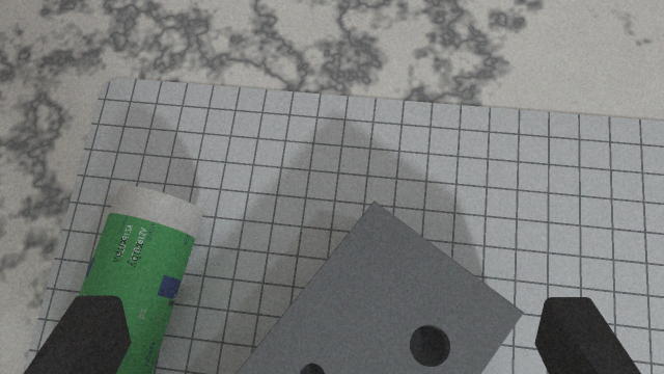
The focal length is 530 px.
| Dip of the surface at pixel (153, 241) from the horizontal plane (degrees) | 31 degrees |
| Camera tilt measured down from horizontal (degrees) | 73 degrees |
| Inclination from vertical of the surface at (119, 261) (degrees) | 89 degrees |
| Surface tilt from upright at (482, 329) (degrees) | 90 degrees |
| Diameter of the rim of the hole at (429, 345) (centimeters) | 2 centimetres |
